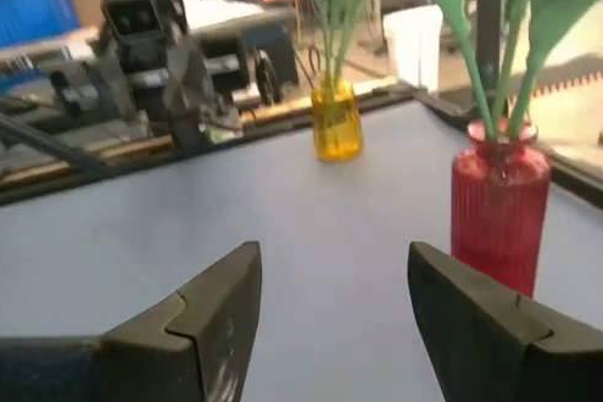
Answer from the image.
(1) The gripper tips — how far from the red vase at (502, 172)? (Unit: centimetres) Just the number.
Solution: 14.4
